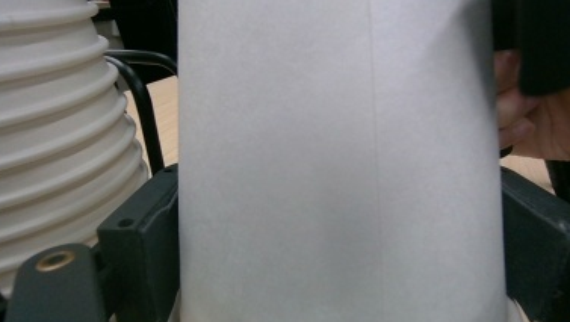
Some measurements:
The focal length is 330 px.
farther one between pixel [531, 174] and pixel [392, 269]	Pixel [531, 174]
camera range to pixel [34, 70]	3.9 inches
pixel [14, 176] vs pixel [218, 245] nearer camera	Pixel [218, 245]
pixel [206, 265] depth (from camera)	2.5 inches
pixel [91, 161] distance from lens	4.8 inches
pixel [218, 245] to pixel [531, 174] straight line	13.5 inches
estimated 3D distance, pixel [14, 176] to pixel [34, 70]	1.3 inches
